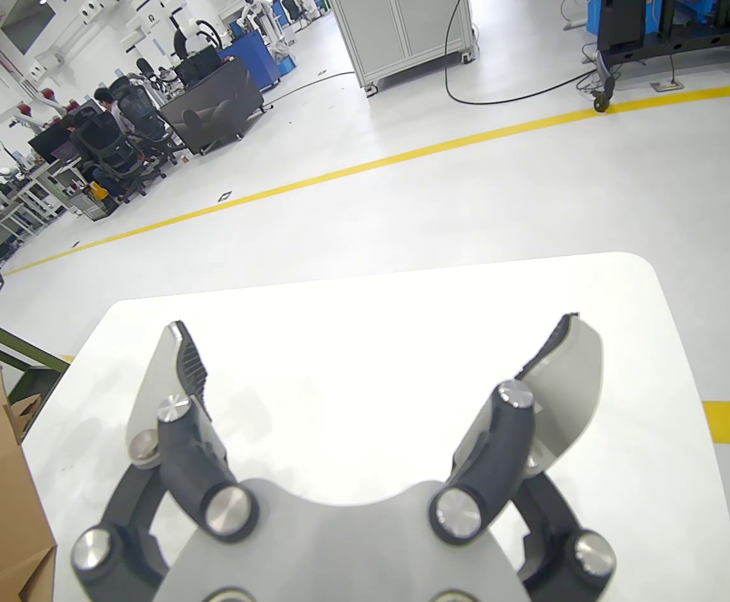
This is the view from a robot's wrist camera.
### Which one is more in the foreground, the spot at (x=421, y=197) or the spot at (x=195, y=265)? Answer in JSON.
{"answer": "spot at (x=421, y=197)"}

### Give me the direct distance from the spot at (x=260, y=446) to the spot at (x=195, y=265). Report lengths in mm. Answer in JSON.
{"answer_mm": 1790}

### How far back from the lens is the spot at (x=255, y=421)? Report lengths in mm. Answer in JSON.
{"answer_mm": 380}

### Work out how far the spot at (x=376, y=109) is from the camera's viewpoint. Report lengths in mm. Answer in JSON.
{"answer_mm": 2327}

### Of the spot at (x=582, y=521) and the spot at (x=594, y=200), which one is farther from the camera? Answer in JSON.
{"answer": "spot at (x=594, y=200)"}

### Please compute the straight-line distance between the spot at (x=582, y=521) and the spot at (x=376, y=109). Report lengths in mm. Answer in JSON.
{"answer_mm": 2683}

